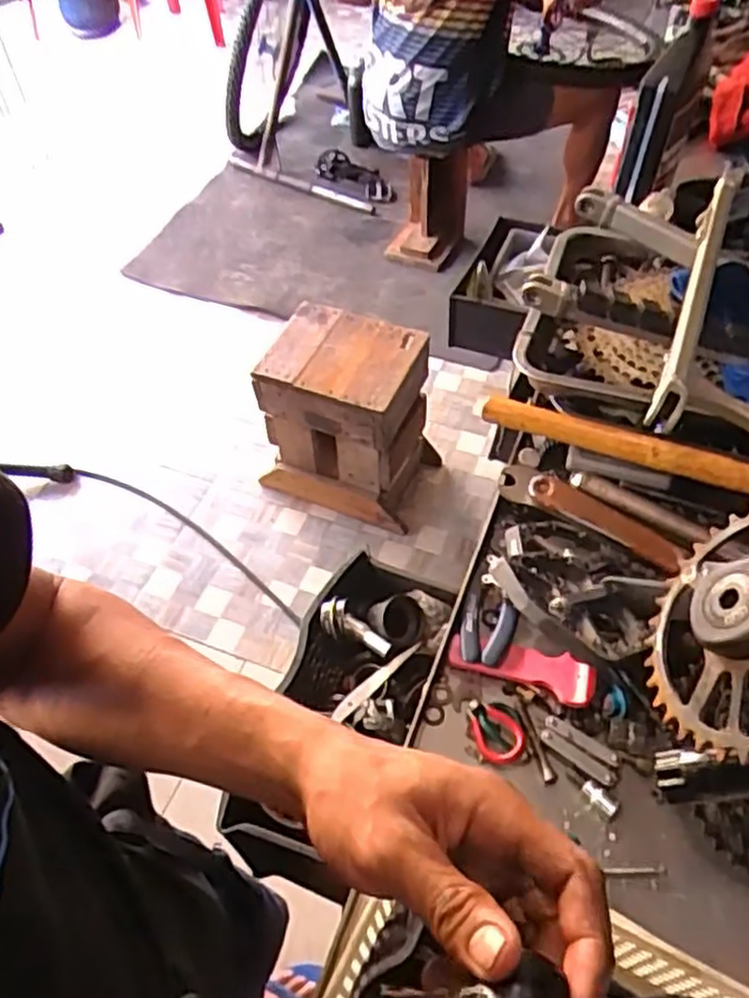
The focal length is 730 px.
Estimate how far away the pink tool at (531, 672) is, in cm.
60.9
